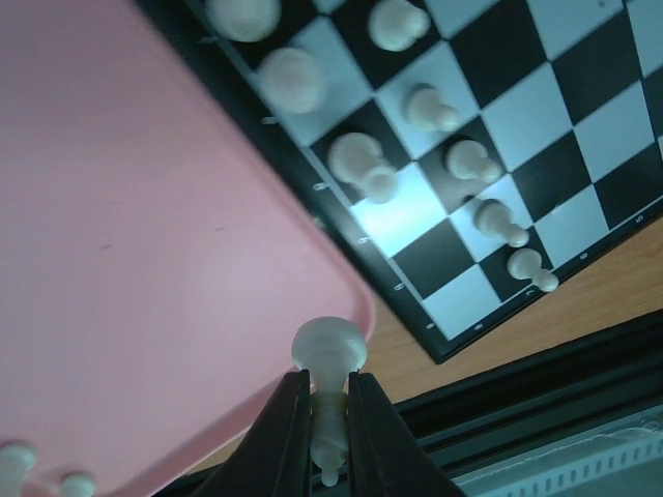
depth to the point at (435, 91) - 150 millimeters.
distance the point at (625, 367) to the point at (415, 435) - 154 millimeters.
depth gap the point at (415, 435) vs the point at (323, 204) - 107 millimeters.
